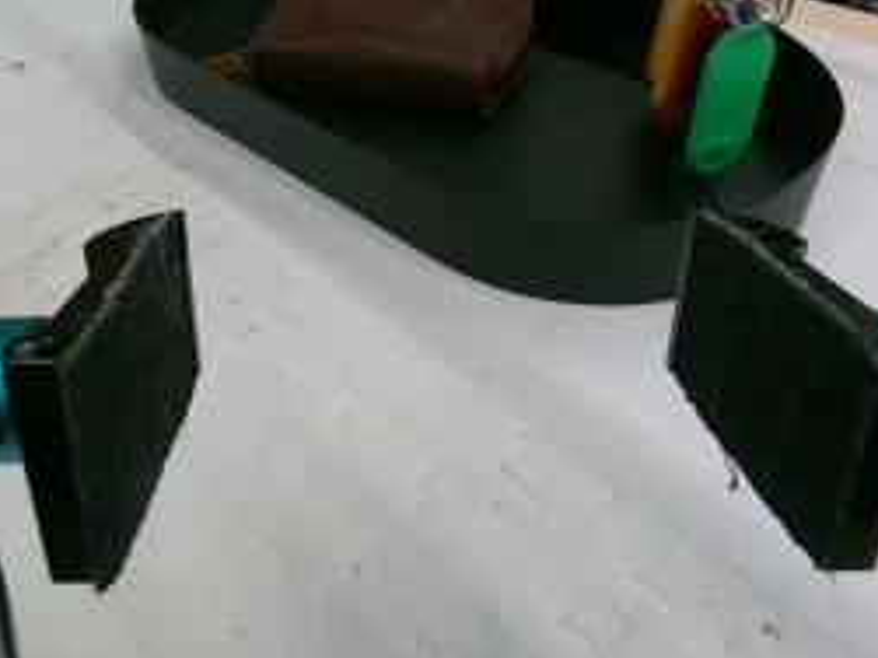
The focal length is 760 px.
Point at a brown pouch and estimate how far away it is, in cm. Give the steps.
Position in the image: (397, 33)
Edge pixels: (269, 14), (529, 46)
Span in the image = √((529 − 269)² + (46 − 14)²) = 262 px
True span ≈ 10.7 cm
Depth = focal length × true span ÷ span in the image = 760 × 10.7 ÷ 262 = 31.0 cm
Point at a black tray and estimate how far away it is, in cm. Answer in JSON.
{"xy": [547, 194], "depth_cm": 25.6}
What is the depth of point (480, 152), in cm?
27.6
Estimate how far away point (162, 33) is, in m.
0.356
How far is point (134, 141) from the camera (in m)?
0.301
